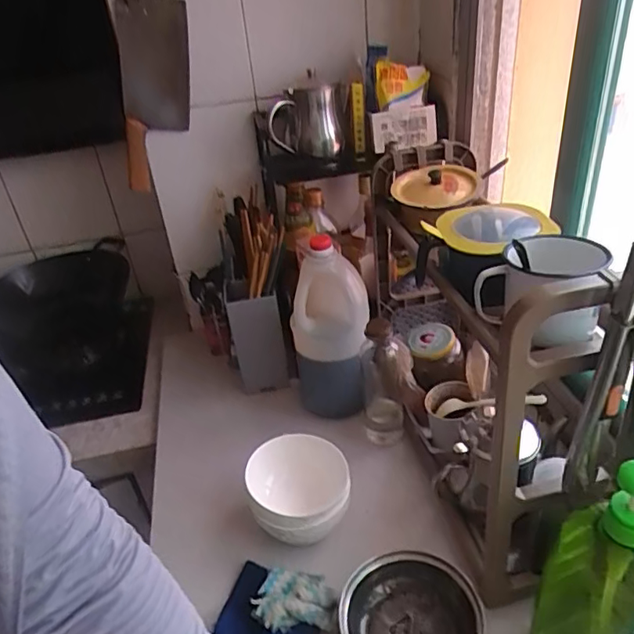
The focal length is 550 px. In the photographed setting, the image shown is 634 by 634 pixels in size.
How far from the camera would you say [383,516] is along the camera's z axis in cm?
75.5

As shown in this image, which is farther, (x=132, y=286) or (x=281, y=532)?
(x=132, y=286)

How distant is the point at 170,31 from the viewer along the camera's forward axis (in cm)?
85.5

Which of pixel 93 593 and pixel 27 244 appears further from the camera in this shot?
pixel 27 244

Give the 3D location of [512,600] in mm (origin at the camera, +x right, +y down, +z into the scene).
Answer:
(218, 316, 619)

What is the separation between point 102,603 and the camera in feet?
1.061

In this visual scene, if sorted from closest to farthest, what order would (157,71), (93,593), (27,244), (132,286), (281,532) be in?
(93,593) → (281,532) → (157,71) → (27,244) → (132,286)

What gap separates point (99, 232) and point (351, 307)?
0.702 metres

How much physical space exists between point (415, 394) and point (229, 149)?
0.526 meters

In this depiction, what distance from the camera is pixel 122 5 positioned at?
2.687 ft

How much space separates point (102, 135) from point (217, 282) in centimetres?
33.3

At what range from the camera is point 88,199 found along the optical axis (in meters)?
1.214

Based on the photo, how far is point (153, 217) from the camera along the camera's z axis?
4.033 feet

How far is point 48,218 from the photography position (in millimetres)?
1207

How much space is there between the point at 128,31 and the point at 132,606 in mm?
816

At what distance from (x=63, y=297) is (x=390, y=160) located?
0.840m

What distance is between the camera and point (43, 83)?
0.915 meters

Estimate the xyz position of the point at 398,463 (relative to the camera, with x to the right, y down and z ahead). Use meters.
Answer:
(0.119, 0.213, 0.806)

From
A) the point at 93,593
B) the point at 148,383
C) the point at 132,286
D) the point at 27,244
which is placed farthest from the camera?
the point at 132,286

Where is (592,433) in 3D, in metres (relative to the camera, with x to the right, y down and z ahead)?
(0.237, 0.100, 0.478)

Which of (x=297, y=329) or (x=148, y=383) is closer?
(x=297, y=329)

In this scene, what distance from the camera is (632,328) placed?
0.402m

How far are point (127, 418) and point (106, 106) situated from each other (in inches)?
20.76
